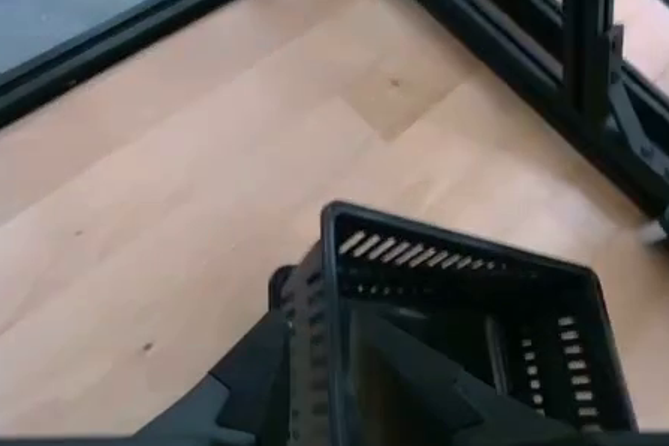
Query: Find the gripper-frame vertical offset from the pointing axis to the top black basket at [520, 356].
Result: down 0.081 m
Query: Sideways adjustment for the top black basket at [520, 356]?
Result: right 0.115 m
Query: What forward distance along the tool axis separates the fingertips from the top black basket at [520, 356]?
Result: 0.124 m
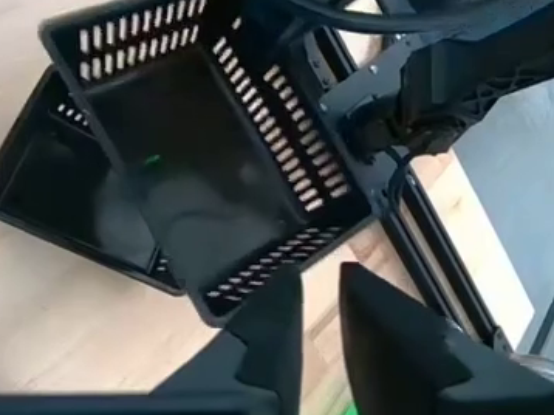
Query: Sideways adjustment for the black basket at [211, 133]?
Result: left 0.051 m
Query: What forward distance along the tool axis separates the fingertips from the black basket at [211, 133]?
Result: 0.224 m
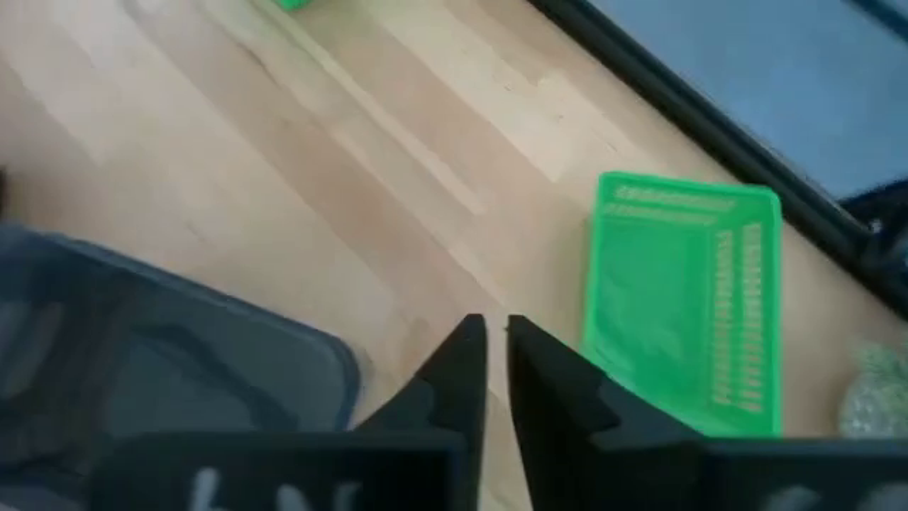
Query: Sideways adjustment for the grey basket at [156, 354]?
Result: left 0.213 m
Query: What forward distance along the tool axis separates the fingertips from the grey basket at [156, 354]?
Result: 0.170 m
